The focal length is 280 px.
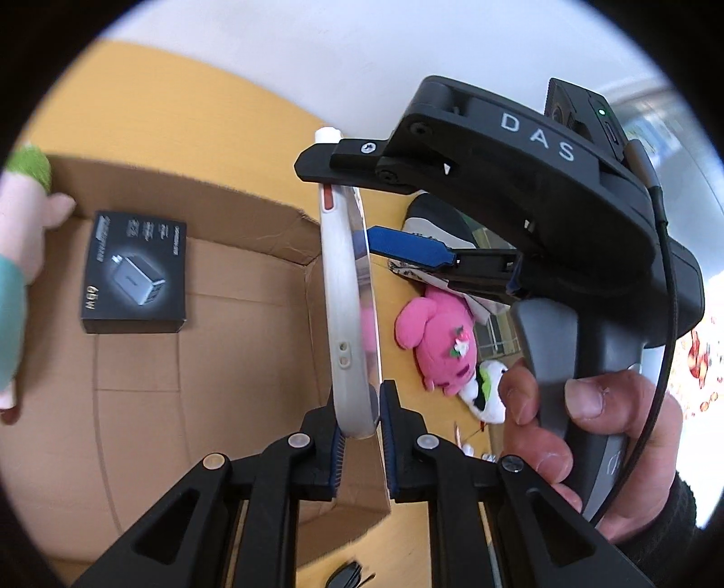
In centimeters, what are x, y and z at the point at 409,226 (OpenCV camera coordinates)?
(10.8, -19.9, 62.0)

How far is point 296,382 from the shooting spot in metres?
0.308

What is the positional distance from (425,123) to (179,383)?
0.870 ft

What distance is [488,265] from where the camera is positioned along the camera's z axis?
0.513 ft

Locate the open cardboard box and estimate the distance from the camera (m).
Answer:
(254,217), 0.271 m

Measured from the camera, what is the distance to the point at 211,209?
0.235 metres

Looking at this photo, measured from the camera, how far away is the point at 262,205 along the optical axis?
0.854 ft

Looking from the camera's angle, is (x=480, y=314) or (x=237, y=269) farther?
(x=480, y=314)

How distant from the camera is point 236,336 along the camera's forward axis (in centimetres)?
27.1

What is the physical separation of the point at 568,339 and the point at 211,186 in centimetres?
28.6

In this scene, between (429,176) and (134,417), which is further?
(134,417)

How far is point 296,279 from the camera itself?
35.5cm

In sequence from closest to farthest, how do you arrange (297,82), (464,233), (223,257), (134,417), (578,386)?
1. (578,386)
2. (134,417)
3. (223,257)
4. (297,82)
5. (464,233)

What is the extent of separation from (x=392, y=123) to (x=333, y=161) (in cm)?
68.2

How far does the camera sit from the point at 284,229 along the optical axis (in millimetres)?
302

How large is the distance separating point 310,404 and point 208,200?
0.822 ft

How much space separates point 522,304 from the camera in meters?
0.099

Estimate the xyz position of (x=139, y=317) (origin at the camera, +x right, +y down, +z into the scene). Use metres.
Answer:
(-0.176, 0.004, 0.167)
